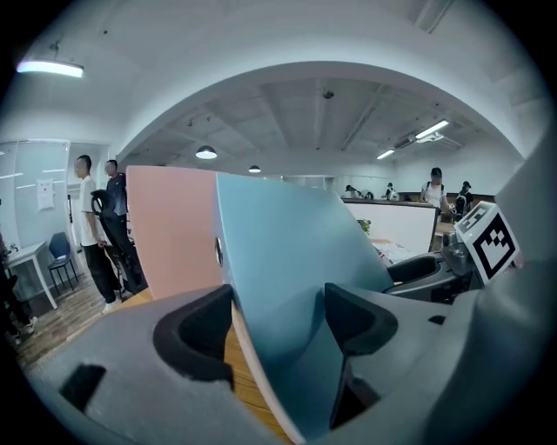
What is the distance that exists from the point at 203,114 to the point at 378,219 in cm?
414.1

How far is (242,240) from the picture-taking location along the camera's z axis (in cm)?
9.4

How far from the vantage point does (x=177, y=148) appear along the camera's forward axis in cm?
373.6

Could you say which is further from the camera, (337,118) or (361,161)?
(361,161)

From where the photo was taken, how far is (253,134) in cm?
423.4

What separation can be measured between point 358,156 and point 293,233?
674.8 centimetres

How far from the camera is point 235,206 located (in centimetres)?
10.3

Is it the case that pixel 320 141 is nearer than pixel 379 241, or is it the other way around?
pixel 379 241

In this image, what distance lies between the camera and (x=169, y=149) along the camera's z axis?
3680 millimetres

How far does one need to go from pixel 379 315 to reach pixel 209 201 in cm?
33.0

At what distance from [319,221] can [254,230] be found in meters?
0.061

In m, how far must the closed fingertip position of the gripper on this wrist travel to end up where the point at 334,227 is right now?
0.068

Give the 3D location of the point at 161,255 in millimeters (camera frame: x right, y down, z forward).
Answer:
(-226, 68, 202)

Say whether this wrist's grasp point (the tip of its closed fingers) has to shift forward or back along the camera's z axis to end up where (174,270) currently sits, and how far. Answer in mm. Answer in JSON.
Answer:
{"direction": "forward", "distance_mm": 115}

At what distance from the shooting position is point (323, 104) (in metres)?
2.708

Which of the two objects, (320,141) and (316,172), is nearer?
(320,141)

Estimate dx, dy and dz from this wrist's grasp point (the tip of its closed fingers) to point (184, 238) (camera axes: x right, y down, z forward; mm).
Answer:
(-204, -14, 135)

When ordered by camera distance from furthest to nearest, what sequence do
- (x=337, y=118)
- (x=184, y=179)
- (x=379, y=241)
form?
(x=337, y=118), (x=379, y=241), (x=184, y=179)

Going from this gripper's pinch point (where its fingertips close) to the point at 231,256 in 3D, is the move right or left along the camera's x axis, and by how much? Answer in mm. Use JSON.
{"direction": "left", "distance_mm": 39}

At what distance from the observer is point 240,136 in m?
4.172

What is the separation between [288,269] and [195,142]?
537.7cm

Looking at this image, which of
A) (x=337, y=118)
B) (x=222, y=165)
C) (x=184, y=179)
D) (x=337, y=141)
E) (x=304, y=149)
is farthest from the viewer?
(x=222, y=165)

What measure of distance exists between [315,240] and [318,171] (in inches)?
241.33

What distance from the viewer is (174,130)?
278.3cm

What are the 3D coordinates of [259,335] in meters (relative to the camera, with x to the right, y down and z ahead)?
(-0.010, 0.066, 0.061)

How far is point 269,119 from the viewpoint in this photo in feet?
11.403

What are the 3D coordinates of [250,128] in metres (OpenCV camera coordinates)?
(-0.907, -3.104, 3.831)
